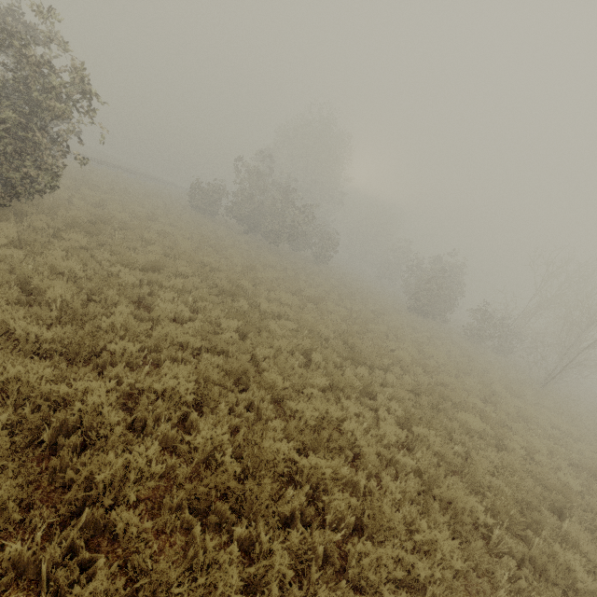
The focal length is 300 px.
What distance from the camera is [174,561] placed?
3.14 meters

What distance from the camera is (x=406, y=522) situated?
179 inches

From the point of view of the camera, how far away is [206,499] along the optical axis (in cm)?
357

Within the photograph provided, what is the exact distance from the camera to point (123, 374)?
4898mm

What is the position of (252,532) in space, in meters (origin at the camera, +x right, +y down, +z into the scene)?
(-0.53, 2.68, 3.43)

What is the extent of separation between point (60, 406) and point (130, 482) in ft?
5.90

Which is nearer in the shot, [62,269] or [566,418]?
[62,269]

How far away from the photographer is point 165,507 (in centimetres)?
336

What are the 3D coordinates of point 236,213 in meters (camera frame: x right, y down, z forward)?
(-5.70, -7.84, 27.42)

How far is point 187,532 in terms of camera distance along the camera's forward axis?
3439mm

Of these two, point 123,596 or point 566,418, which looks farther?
point 566,418

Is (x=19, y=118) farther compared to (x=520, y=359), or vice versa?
(x=520, y=359)

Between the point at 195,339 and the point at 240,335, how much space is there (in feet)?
5.60

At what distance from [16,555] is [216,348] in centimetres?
458

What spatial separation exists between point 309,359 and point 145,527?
259 inches

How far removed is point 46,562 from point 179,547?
1235 millimetres

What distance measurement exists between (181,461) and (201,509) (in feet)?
2.72

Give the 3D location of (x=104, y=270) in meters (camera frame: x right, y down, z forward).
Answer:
(-5.58, -0.82, 8.61)

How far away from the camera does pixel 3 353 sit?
424cm

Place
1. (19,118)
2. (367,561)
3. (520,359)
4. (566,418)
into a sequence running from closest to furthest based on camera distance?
1. (367,561)
2. (19,118)
3. (566,418)
4. (520,359)

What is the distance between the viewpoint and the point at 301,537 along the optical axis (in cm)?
368

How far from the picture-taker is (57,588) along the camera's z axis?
2.51 metres

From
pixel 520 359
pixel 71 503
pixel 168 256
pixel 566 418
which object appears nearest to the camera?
pixel 71 503
